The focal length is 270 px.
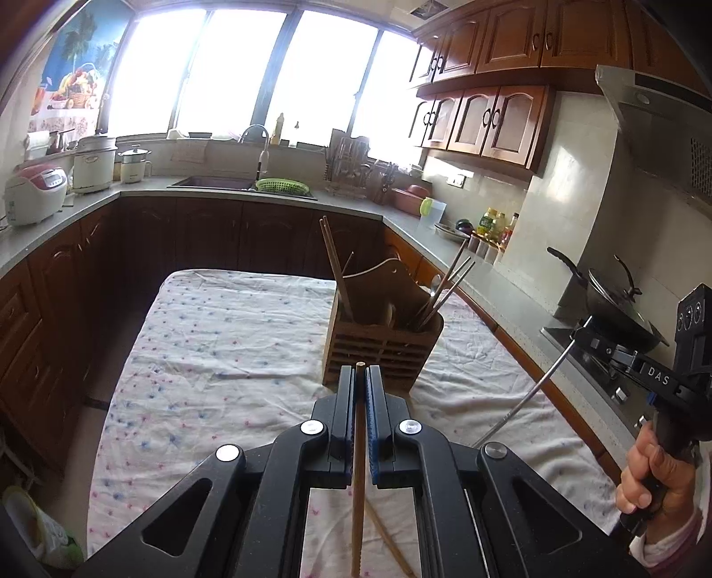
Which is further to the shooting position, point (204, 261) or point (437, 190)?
point (437, 190)

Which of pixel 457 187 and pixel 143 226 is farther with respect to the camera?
pixel 457 187

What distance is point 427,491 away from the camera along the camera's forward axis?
52 mm

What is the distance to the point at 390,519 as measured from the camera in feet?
0.757

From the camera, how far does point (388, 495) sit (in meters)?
0.257

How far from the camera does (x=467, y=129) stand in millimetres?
1138

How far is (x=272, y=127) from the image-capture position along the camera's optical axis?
146.7 centimetres

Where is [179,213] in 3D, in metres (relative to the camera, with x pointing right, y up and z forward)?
(-0.874, 0.440, 1.058)

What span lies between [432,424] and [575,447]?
1.058 feet

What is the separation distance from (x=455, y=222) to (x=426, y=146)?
0.528 m

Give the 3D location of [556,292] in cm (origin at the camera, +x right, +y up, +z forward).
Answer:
(68.5, 4.2, 77.9)

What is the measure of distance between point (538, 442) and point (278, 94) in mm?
2196

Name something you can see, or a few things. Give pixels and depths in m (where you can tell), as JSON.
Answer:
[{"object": "clothed table", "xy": [223, 338], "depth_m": 0.406}, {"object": "nearby utensil holder", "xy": [383, 343], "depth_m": 0.360}, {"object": "sink", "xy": [214, 182]}, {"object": "wooden chopstick", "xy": [357, 467]}]

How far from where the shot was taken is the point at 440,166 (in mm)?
1808

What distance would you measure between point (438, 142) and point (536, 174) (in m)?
0.721

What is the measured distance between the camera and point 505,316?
65.8cm

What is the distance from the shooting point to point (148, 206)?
3.206 ft

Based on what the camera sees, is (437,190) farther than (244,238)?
Yes
